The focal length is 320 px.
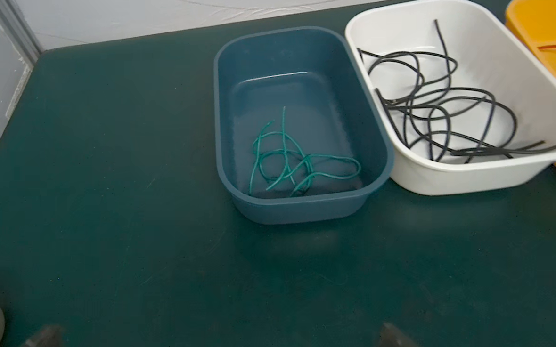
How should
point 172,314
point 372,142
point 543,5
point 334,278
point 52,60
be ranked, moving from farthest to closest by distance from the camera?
point 52,60 → point 543,5 → point 372,142 → point 334,278 → point 172,314

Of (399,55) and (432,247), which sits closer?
(432,247)

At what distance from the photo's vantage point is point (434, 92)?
1.435 feet

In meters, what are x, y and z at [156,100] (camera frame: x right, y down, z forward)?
(-0.184, -0.103, 0.448)

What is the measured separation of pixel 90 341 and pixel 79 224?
12.7 centimetres

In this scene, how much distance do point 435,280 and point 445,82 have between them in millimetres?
248

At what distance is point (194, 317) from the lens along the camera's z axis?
29.1cm

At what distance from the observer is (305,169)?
37.9cm

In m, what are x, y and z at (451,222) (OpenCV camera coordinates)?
(0.163, 0.044, 0.353)

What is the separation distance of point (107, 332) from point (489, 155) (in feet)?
1.410

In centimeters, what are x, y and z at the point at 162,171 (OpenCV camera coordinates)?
(-14.8, -0.3, 37.9)

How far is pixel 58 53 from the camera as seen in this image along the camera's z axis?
522mm

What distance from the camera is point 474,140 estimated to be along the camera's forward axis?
1.310 ft

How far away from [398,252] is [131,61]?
1.555 feet

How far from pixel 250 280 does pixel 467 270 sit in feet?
0.639

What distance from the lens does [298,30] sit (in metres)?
0.423

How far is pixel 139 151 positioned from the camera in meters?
0.395

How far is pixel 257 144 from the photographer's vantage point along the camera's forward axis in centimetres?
39.5

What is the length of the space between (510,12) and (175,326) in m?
0.499

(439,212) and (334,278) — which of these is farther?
(439,212)

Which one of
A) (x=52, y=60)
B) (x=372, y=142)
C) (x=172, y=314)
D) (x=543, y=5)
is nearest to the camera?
(x=172, y=314)

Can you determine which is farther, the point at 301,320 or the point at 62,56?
the point at 62,56

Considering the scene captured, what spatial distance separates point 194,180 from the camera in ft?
1.220
